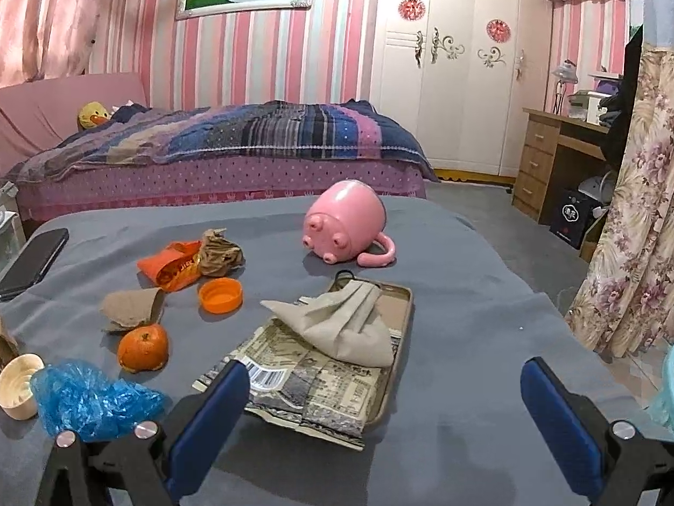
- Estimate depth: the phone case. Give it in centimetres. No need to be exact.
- about 26 cm
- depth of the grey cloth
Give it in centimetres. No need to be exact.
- about 21 cm
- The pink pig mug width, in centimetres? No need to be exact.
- about 9 cm
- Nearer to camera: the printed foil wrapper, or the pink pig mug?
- the printed foil wrapper
